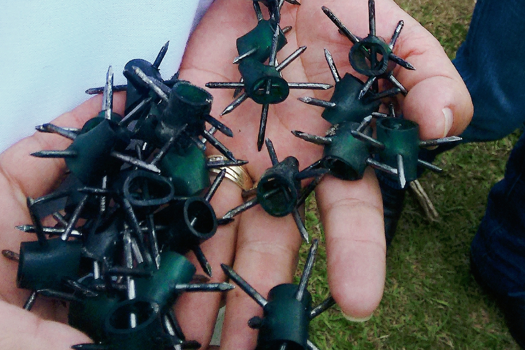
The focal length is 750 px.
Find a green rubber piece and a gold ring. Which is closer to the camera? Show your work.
Green rubber piece: at (96, 151), depth ≈ 23.6 cm
Gold ring: at (233, 173), depth ≈ 27.1 cm
Comparison: 23.6 < 27.1
Closer: green rubber piece
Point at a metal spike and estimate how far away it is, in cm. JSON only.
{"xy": [47, 230], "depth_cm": 24.1}
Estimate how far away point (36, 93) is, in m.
0.27
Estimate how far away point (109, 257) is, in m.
0.24
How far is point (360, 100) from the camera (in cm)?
25.7
